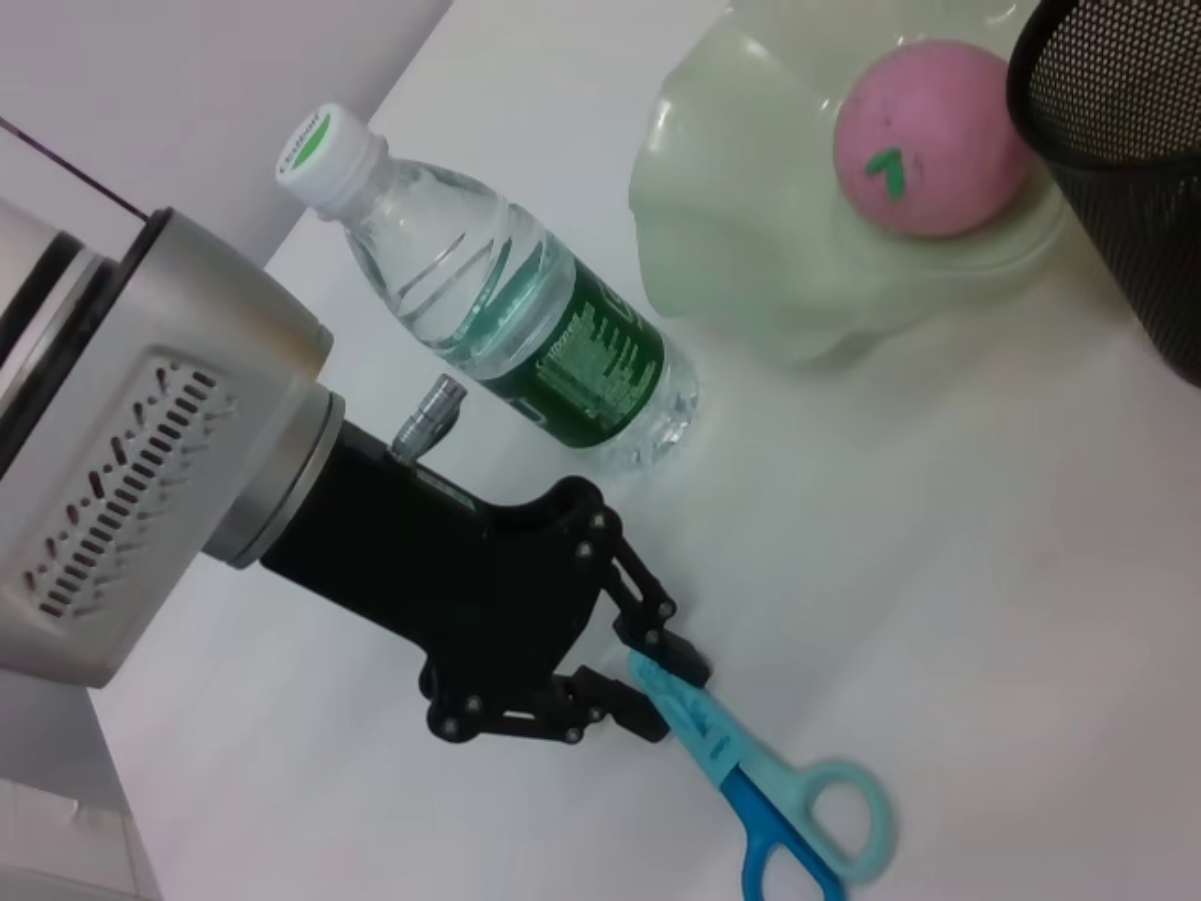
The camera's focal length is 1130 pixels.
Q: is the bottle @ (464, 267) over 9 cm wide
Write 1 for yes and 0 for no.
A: 0
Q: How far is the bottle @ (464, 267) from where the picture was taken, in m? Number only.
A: 0.38
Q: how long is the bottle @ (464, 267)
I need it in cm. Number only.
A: 18
